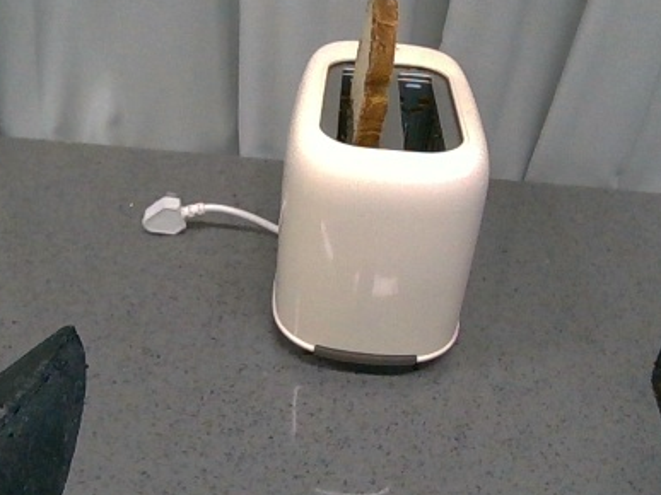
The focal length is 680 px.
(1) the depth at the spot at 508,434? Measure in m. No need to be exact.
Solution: roughly 0.45 metres
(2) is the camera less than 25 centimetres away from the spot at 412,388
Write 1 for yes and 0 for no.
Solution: 0
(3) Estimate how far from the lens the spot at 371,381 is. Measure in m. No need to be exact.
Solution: roughly 0.48 metres
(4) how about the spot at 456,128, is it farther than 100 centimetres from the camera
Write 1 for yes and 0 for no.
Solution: 0
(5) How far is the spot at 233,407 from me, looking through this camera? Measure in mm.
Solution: roughly 451 millimetres
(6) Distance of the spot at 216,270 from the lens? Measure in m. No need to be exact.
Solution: roughly 0.57 metres
